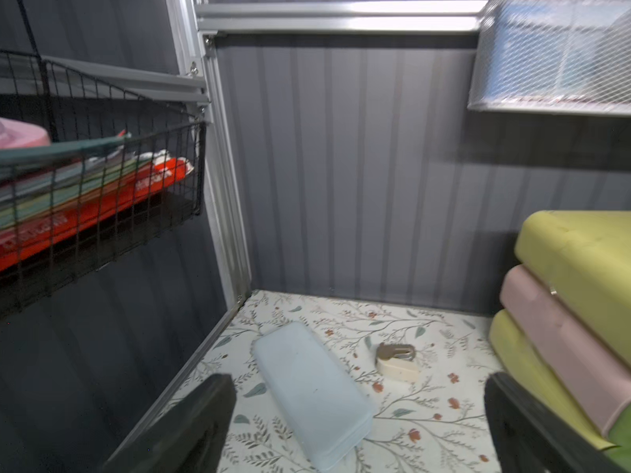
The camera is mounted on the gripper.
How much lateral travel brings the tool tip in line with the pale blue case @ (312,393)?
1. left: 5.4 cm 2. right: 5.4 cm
1

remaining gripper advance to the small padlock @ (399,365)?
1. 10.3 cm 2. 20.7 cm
2

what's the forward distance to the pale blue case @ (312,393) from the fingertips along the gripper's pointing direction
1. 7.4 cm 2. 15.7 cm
2

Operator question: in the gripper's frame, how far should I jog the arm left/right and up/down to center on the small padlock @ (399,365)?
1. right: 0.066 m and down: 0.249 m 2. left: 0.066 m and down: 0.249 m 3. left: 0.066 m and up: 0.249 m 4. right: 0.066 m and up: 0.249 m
1

